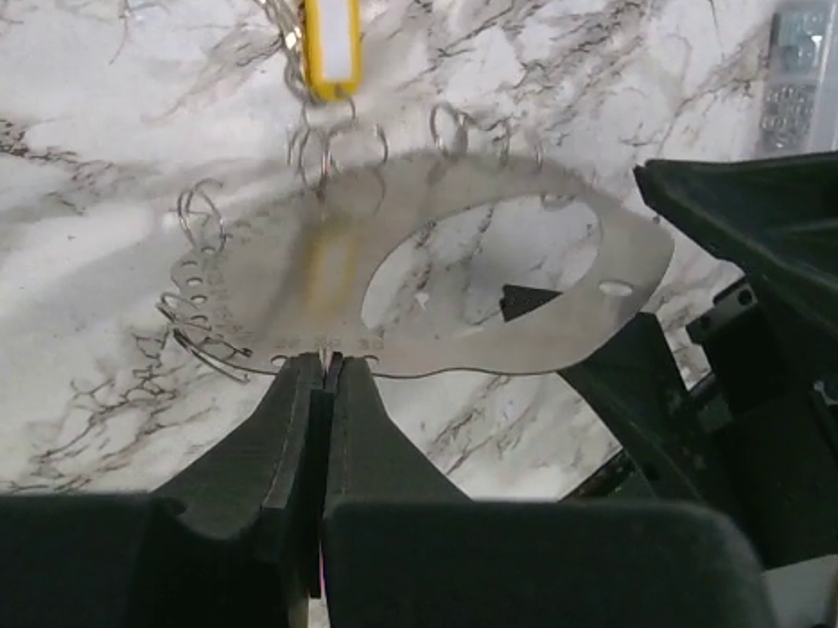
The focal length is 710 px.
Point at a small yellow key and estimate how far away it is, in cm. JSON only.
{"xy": [332, 49], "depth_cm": 24.5}
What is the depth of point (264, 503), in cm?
7.3
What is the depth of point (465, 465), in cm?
35.7
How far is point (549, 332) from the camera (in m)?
0.246
